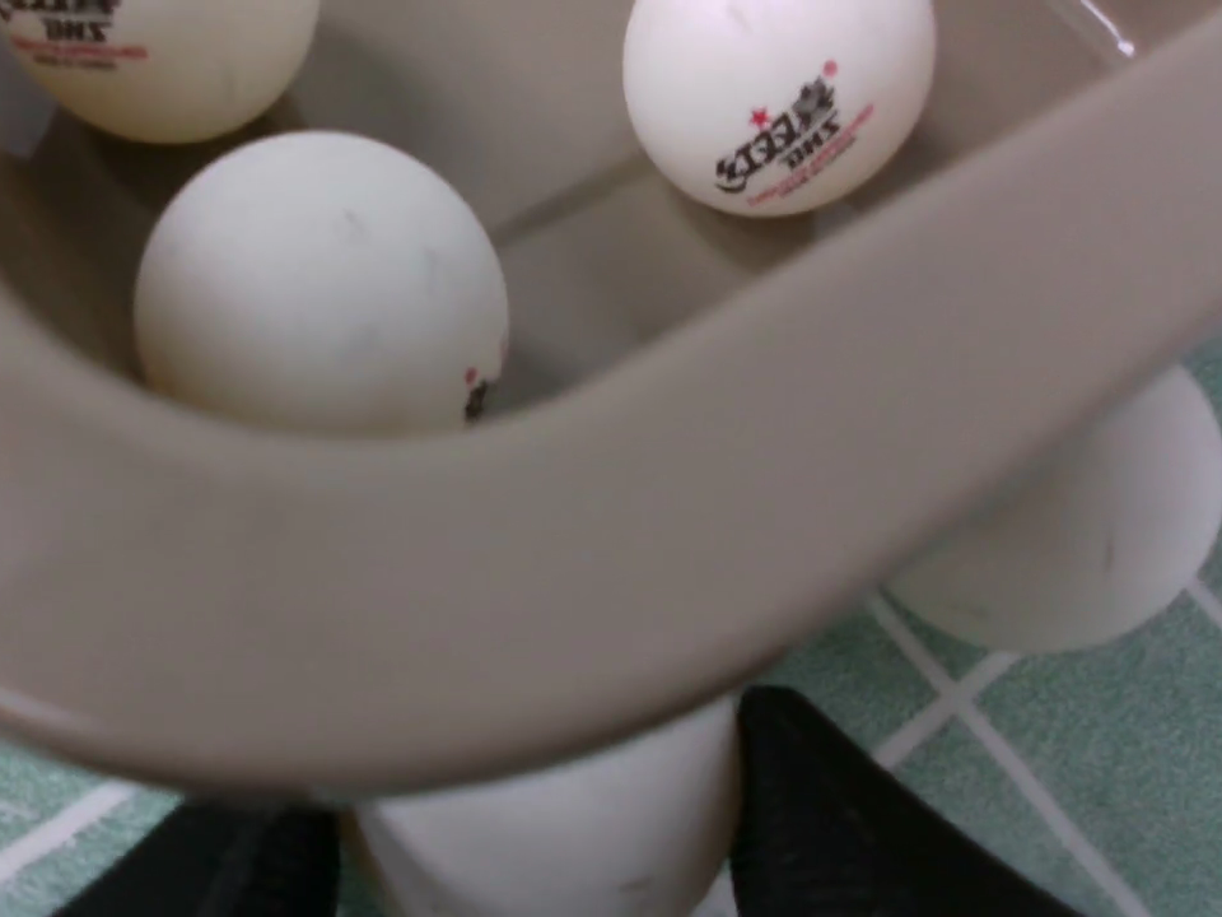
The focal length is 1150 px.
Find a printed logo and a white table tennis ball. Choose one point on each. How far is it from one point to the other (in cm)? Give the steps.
Printed logo: at (801, 142), depth ≈ 14.4 cm
White table tennis ball: at (772, 84), depth ≈ 14.0 cm
Difference in the image plane ≈ 0.7 cm
Depth difference = 14.4 − 14.0 = 0.4 cm
Total distance = √(difference in the image plane² + depth difference²) = √(0.7² + 0.4²) = 0.8 cm
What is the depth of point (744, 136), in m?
0.144
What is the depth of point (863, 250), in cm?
5.8
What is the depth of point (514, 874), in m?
0.094
